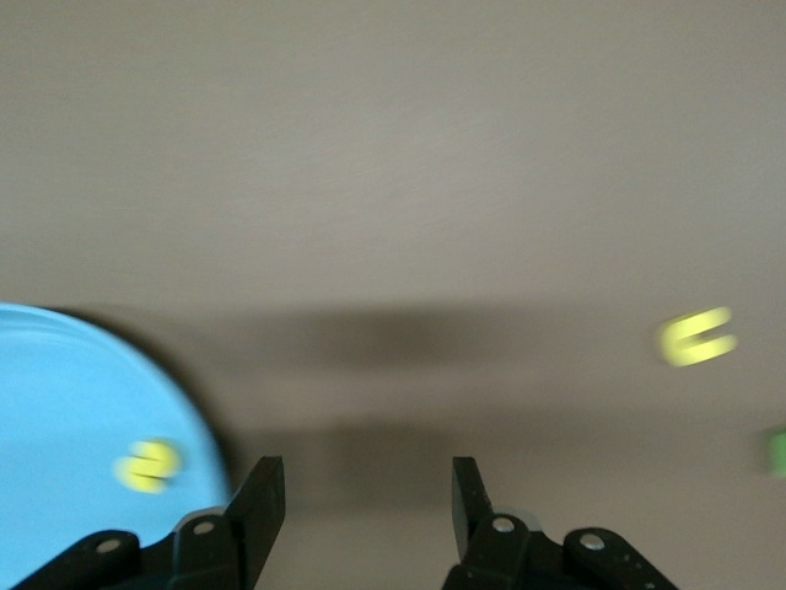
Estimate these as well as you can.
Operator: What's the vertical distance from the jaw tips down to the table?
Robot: I'd estimate 0.074 meters.
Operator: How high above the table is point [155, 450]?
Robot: Its height is 0.015 meters.
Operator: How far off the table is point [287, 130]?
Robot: It's 0.000 meters up.
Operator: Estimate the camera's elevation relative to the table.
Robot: The camera is at 0.231 meters.
